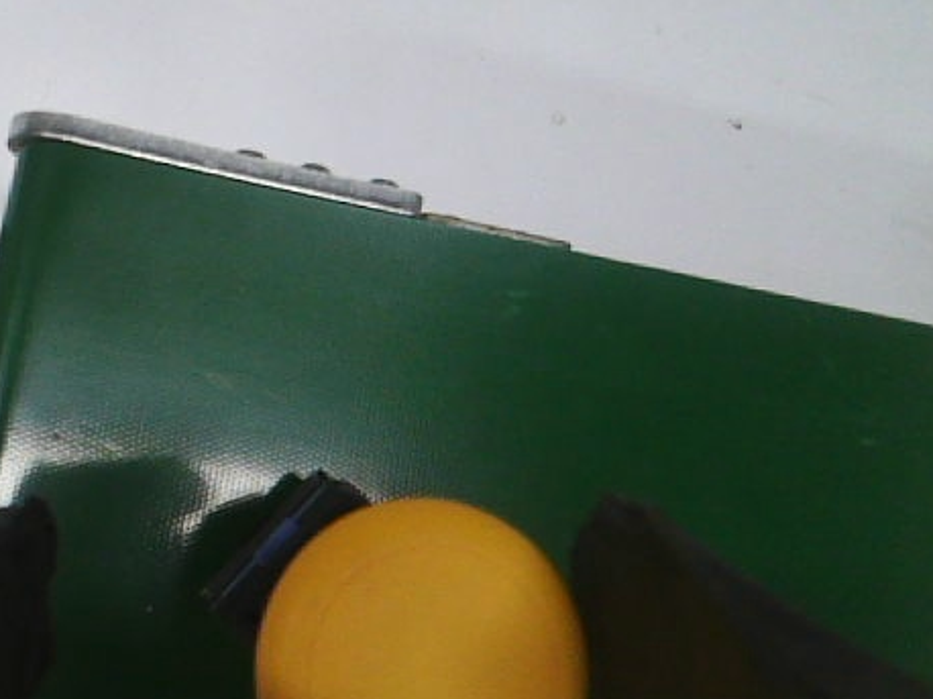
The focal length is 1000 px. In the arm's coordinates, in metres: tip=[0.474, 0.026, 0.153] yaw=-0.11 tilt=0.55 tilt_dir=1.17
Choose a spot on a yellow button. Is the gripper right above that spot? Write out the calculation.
Yellow button: pixel (420, 653)
Spot straight below the gripper: (316, 631)
Offset right in the image ≈ 0.010 m
Offset up in the image ≈ -0.001 m
Image right, in the arm's axes = (cos(yaw), sin(yaw)) = (cos(-0.11), sin(-0.11)) = (0.994, -0.110)
Image up, in the arm's axes = (-sin(yaw), cos(yaw)) = (0.110, 0.994)
Move = offset right × image right + offset up × image up = 0.010 × (0.994, -0.110) + (-0.001) × (0.110, 0.994) = (0.010, -0.002) m
Target = tip + move = (0.474, 0.026) + (0.010, -0.002) = (0.484, 0.024) m
Distance to move = √(0.010² + (-0.002)²) = 0.010 m
Lined up (within 0.02 m)? 0.010 < 0.02, so yes
